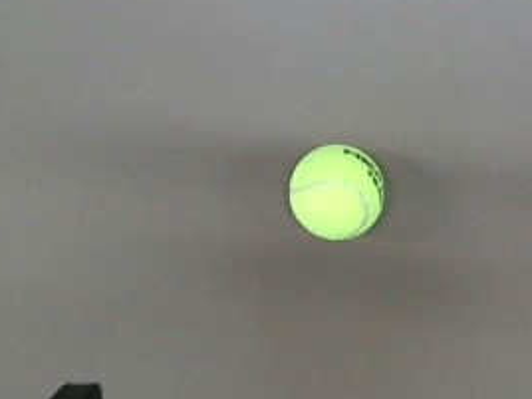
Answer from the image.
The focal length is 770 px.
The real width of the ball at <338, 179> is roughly 6.2 cm.
